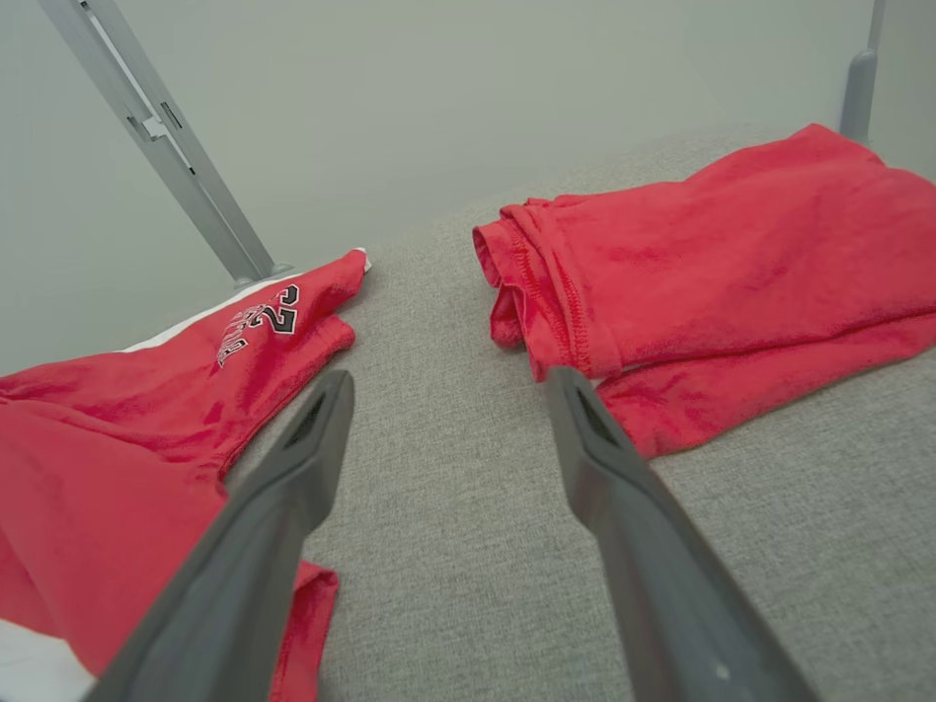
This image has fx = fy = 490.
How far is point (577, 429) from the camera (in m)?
0.09
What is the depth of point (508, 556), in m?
0.18
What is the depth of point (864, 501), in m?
0.15
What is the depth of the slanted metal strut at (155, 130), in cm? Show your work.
True size ≈ 7.8 cm
Endpoints: (136, 144), (182, 113)
Size in the image = √((182 − 136)² + (144 − 113)²) = 55 px
Distance = focal length × true size / size in the image = 490 × 7.8 / 55 = 69.5 cm
